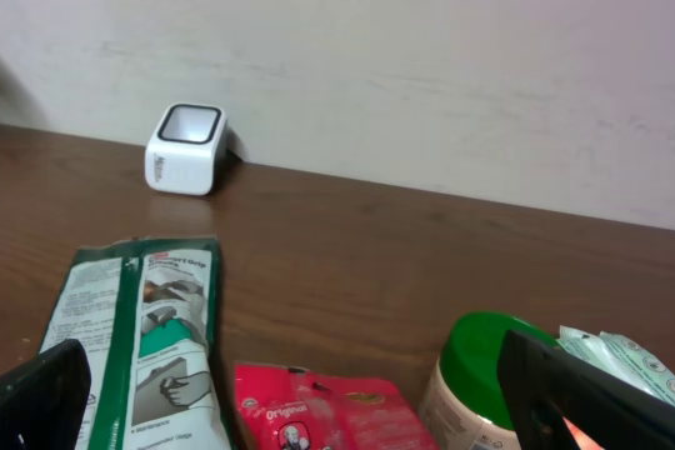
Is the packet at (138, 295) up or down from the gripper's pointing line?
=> down
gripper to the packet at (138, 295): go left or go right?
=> left
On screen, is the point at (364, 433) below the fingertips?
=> Yes.
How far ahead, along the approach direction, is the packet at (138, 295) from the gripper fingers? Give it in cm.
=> 19.3
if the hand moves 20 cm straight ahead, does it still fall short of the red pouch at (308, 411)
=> No.
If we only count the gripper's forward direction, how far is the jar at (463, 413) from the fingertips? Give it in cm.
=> 8.4
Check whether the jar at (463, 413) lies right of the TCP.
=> Yes.
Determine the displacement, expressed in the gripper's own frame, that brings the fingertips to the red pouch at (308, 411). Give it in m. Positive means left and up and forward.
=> -0.012, -0.122, 0.093
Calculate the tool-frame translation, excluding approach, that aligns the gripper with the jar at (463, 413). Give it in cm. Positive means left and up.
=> -9.5, -11.2
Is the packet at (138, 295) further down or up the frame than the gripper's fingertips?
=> Up.
